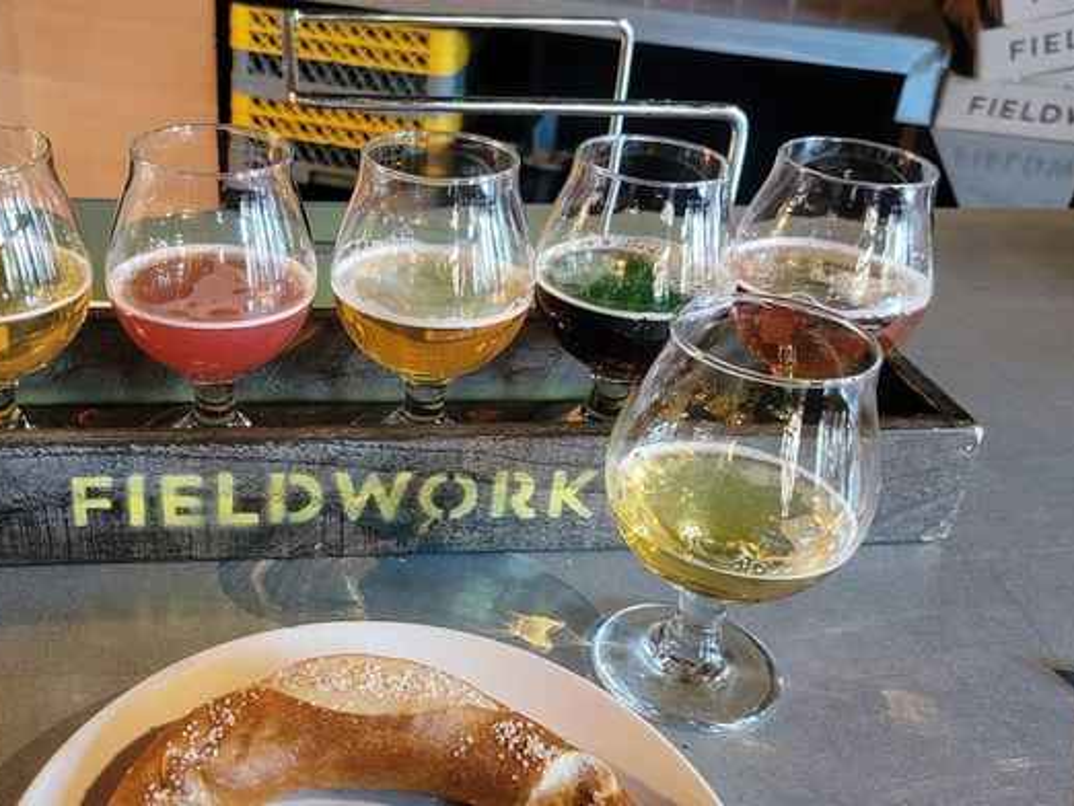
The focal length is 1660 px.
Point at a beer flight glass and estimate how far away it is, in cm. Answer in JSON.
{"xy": [735, 496], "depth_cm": 43.5}
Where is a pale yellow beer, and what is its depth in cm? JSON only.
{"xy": [731, 521], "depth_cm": 42.9}
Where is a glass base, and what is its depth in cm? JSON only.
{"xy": [673, 683], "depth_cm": 45.0}
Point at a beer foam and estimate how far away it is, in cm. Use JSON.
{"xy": [758, 469], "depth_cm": 43.6}
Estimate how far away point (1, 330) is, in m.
0.47
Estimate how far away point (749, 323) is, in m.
0.45
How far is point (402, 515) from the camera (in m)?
0.48
